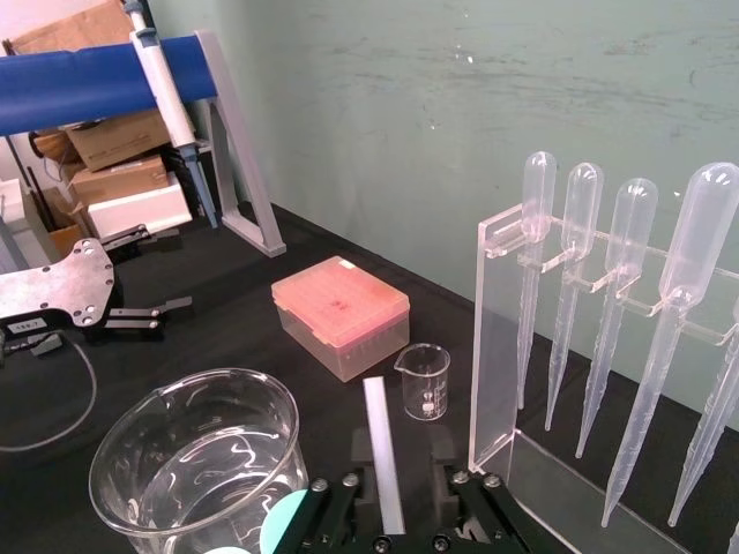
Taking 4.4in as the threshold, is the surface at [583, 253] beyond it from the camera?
yes
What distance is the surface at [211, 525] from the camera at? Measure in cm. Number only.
18.0
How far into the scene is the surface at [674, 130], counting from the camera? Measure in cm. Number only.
50.8
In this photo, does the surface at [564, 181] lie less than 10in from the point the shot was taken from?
no
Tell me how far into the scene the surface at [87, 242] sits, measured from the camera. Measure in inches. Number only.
14.0
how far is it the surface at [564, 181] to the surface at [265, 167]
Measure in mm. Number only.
1011
